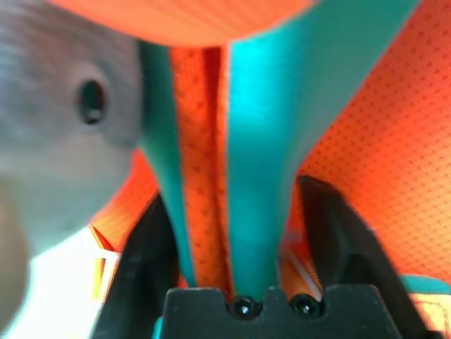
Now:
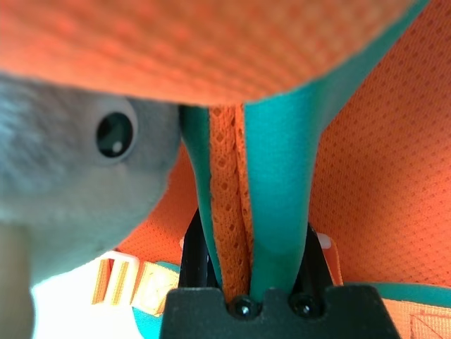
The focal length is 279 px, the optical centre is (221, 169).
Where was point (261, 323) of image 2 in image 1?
on the gripper
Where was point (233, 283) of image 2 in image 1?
moved
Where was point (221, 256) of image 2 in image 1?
moved
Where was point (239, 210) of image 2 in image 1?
moved
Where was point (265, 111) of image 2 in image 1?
moved
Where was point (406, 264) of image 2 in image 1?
out of view
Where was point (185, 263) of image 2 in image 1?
on the gripper
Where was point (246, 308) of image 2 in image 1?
on the gripper
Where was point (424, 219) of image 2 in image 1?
out of view
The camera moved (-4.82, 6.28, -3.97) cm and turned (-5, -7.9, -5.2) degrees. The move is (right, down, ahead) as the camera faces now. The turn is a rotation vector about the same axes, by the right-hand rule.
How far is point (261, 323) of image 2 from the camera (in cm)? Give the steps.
Match in image 1: it moves with the camera, so can't triangulate
Estimated depth ≈ 6.0 cm
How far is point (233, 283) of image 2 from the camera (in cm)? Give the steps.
Match in image 1: it moved, so can't triangulate
Estimated depth ≈ 7.3 cm
